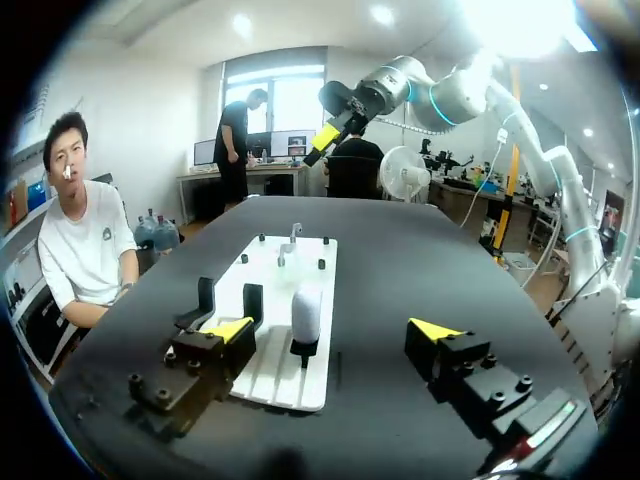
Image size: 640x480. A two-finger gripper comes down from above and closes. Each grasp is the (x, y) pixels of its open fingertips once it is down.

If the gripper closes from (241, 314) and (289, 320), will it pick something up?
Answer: No

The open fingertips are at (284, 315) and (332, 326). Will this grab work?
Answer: Yes

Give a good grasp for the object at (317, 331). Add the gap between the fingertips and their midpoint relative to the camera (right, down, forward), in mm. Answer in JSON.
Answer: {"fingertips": [[278, 325], [332, 331]], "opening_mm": 44, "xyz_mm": [-19, 67, 158]}

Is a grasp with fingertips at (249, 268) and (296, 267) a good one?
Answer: No

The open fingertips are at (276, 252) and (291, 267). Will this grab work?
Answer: Yes

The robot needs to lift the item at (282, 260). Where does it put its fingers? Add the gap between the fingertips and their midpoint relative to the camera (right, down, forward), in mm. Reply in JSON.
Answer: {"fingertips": [[272, 261], [299, 256]], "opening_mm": 43, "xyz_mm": [-64, 22, 307]}

